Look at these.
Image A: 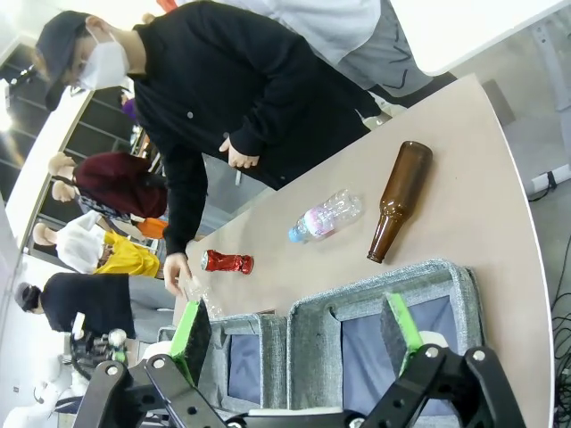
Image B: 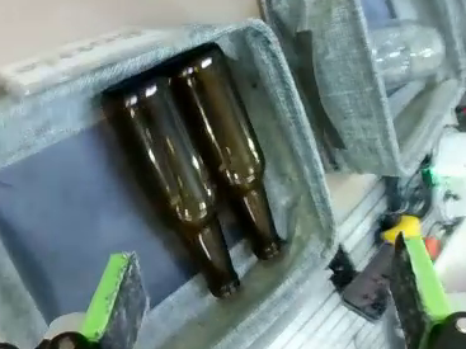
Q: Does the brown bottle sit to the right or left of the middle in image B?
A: left
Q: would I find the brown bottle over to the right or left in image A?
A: right
